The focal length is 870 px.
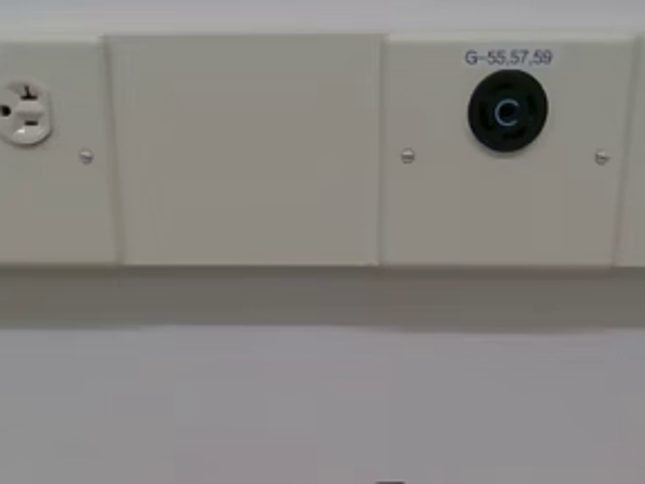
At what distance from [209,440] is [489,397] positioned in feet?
0.575

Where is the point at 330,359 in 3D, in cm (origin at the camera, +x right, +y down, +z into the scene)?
(0.5, 7.0, 52.0)

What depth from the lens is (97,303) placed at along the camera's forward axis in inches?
20.28

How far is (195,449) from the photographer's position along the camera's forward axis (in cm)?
53.6

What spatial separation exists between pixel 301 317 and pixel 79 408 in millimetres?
151

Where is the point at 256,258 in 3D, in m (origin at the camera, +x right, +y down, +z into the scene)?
(-0.033, 0.009, 0.441)

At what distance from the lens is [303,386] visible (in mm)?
524

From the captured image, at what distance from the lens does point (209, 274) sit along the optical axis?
50.7cm

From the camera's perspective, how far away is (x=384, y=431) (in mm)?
530

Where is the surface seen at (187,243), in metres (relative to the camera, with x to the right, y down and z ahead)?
(-0.065, 0.001, 0.427)

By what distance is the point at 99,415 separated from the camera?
0.532 meters

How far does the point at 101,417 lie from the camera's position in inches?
20.95

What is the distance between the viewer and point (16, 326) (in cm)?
51.8

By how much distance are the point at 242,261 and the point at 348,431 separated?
150 millimetres

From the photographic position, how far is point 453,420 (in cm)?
52.6
